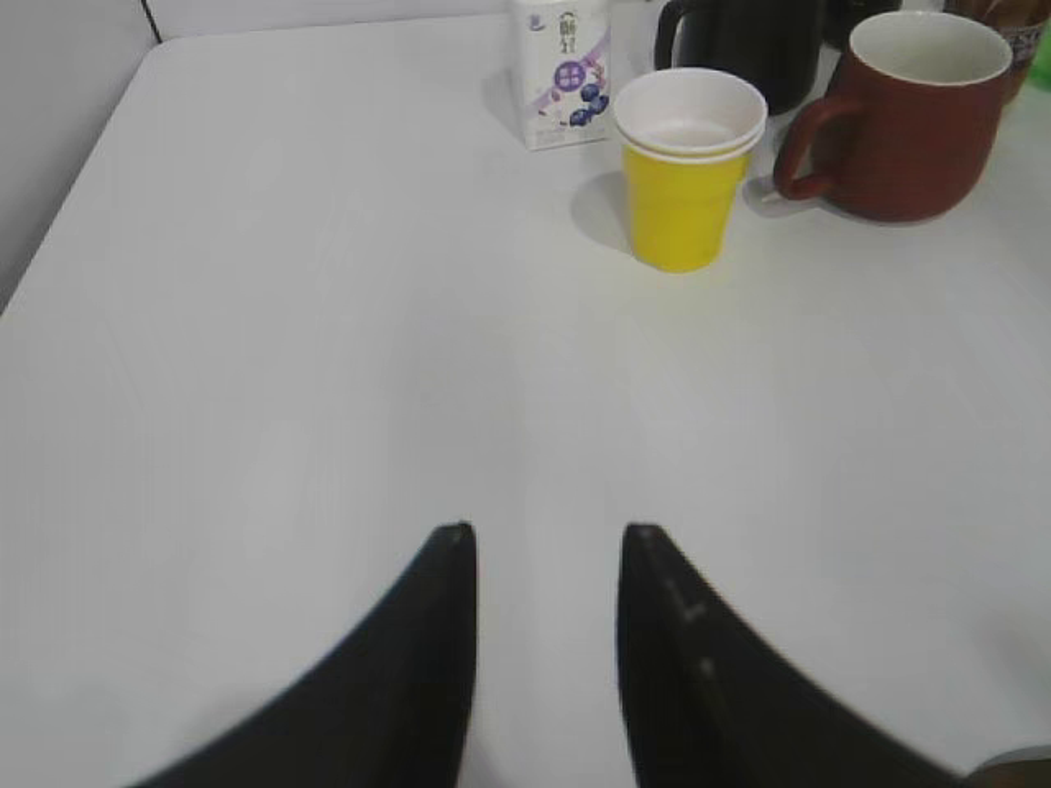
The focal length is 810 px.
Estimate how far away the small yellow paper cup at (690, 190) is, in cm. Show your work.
Physical size: about 10.2 cm
Endpoints: (690, 68), (690, 271)
Apparent size = 271 - 68 = 203 px
Distance = focal length * physical size / apparent size = 810 * 10.2 / 203 = 40.7 cm
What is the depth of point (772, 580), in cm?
30.7
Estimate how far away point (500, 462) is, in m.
0.352
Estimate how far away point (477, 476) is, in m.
0.347
